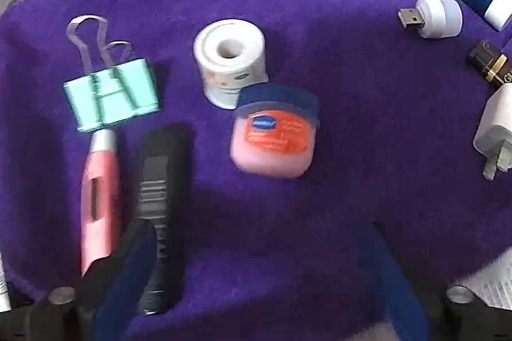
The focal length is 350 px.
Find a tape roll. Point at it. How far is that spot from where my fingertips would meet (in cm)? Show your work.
Where the fingertips would meet: pixel (260, 225), depth ~ 13.1 cm
Tape roll: pixel (230, 48), depth ~ 14.8 cm
Forward = object depth - fingertip depth = 14.8 - 13.1 = 1.7 cm
Right of the fingertips ~ -1.3 cm
Down from the fingertips ~ -7.2 cm
Straight-line distance = sqrt(forward**2 + right**2 + down**2) = sqrt(1.7**2 + (-1.3)**2 + (-7.2)**2) = 7.5 cm
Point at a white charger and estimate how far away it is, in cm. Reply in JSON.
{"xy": [504, 137], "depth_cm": 13.1}
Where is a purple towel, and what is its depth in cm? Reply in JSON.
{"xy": [277, 286], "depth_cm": 13.2}
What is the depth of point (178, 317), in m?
0.126
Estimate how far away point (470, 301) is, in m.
0.065
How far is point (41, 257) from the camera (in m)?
0.120
